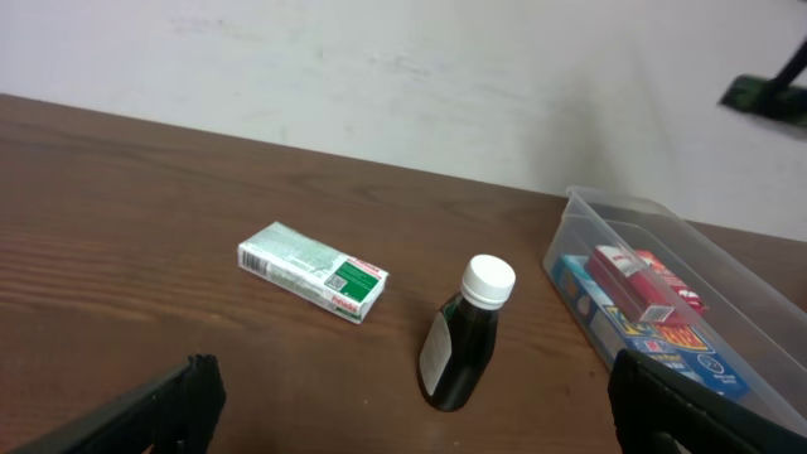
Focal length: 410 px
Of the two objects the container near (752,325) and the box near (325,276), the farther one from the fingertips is the container.
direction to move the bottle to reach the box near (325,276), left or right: left
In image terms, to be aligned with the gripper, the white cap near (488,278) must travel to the left.
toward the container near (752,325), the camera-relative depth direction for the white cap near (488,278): farther
